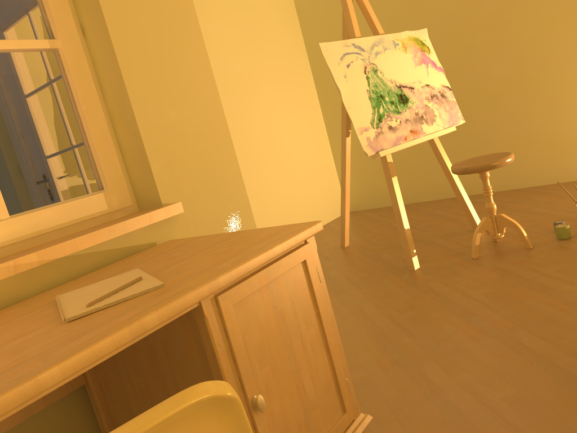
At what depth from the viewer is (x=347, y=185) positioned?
3800 mm

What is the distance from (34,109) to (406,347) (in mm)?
1671

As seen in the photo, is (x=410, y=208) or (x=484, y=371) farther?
(x=410, y=208)

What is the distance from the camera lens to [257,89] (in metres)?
4.54

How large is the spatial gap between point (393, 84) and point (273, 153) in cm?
166

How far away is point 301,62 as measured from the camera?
5136mm

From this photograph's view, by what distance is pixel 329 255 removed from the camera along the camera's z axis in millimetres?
3881

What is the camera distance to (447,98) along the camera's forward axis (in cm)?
347

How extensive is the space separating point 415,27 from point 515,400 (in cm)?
378

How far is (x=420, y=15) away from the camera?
14.7 ft

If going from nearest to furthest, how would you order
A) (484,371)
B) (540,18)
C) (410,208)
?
(484,371) → (540,18) → (410,208)

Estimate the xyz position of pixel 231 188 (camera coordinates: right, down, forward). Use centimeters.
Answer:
(-24, -12, 214)

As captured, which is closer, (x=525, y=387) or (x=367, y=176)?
(x=525, y=387)

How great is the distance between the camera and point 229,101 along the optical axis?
4.23 meters

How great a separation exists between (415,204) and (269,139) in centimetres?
158

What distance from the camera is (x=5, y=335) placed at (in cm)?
105

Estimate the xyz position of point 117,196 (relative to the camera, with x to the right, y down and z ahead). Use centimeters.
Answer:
(-63, -7, 185)

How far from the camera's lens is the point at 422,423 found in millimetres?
1568

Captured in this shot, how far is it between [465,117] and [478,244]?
6.43 feet

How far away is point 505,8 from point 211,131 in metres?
3.18

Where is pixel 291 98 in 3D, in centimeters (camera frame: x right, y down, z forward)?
(3, -116, 493)

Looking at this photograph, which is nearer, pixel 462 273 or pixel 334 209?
pixel 462 273

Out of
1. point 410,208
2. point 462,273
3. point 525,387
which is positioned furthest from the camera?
point 410,208
